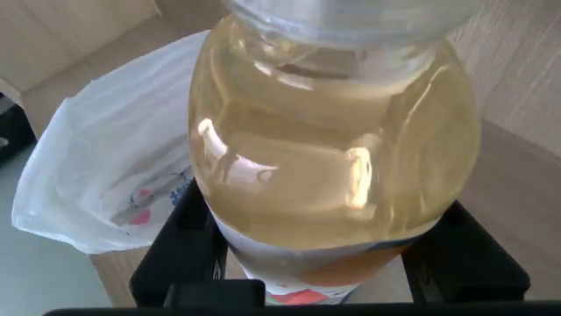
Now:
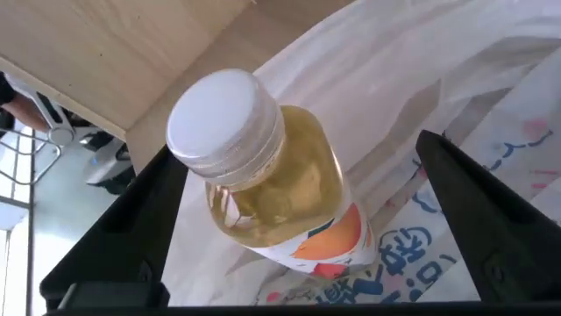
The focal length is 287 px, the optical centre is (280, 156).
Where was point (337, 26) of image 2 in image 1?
[198, 43]
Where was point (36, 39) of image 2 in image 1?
out of view
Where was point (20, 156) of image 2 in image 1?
out of view
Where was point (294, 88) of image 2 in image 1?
[172, 67]
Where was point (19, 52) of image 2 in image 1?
out of view
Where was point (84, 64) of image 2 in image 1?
out of view
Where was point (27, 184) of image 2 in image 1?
out of view
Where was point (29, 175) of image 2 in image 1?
out of view
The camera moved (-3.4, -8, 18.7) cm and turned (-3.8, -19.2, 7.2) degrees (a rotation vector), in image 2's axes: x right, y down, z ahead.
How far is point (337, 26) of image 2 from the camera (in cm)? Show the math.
In image 1: (198, 43)
Lens distortion: small
Without the rotation = (198, 43) rotated by (3.8, 19.2, -7.2) degrees = (281, 31)
Parallax in x = 281 - 337 = -56 px
Pixels from centre = 281 - 280 = 1 px
Depth = (focal length × move right - pixels from centre × move ahead) / parallax = (287 × (-3.4) - 1 × 18.7) / (-56) = (-975.8 - 18.7) / (-56) = -994.5 / (-56) = 17.8 cm
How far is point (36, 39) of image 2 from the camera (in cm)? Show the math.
In image 1: out of view, so can't triangulate
Depth by eye ≈ 39.1 cm
